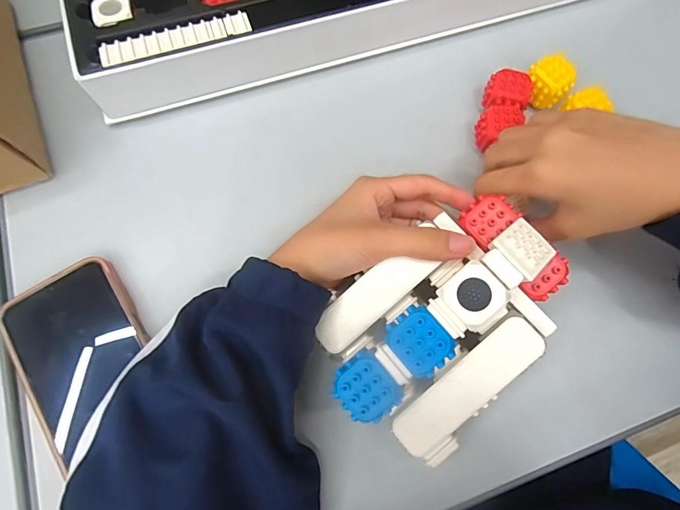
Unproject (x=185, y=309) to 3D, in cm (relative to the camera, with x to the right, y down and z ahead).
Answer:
(-10.3, 3.7, 27.7)

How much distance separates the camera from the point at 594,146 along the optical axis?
23.7 cm

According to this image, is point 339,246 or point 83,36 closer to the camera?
point 339,246

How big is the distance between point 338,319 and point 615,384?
8.55 inches

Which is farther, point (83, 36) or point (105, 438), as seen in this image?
point (83, 36)

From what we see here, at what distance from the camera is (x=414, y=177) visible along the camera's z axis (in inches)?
11.24

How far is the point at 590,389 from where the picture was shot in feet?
0.977

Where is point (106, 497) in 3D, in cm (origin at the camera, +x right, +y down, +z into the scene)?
(-12.0, 12.5, 21.7)

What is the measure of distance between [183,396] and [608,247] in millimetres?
329

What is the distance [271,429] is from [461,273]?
0.455 feet

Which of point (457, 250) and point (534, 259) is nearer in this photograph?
point (534, 259)

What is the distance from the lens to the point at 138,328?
0.305 metres

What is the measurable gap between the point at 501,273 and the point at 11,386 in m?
0.339

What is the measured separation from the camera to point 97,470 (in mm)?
228

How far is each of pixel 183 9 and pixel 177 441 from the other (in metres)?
0.326

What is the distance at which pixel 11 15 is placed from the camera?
37.5 centimetres

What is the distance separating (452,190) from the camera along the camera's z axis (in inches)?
11.39

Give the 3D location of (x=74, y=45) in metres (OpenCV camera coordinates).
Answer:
(-0.205, -0.162, 0.318)

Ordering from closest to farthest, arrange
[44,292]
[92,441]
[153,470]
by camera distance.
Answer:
[153,470]
[92,441]
[44,292]

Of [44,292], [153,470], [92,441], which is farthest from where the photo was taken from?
[44,292]

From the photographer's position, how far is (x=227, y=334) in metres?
0.244

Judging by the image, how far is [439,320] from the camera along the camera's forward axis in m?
0.227

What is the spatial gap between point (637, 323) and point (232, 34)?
0.396 metres
